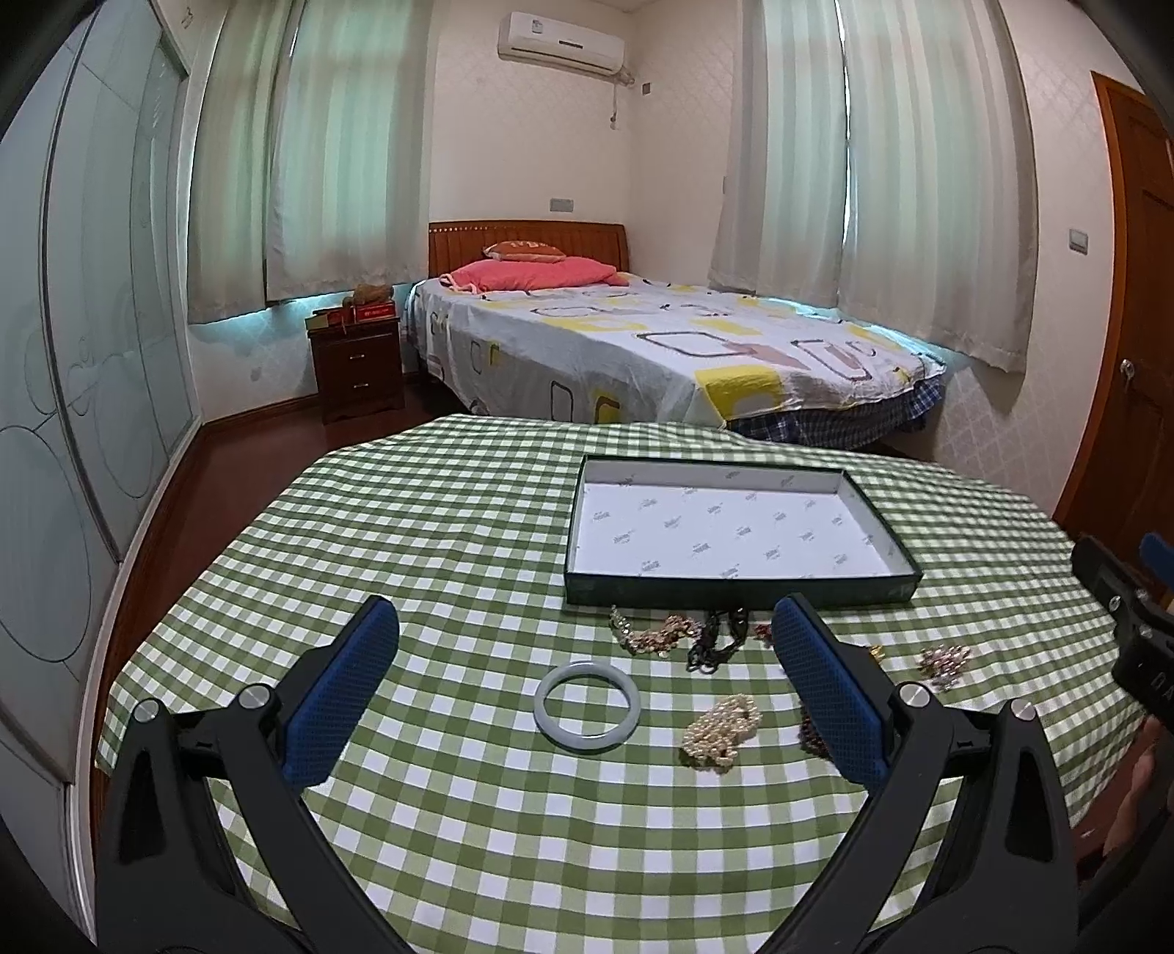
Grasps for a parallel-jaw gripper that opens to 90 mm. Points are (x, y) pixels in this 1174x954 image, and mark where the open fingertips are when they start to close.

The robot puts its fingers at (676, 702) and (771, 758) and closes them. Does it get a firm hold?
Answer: Yes

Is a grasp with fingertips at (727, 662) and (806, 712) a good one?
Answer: No

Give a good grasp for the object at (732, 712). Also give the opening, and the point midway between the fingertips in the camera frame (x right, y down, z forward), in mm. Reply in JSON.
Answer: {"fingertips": [[673, 704], [768, 762]], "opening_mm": 76, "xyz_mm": [84, 164, 244]}

